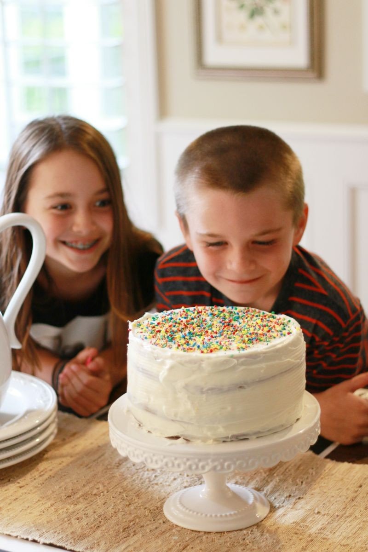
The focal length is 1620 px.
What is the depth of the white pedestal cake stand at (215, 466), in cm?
151.3
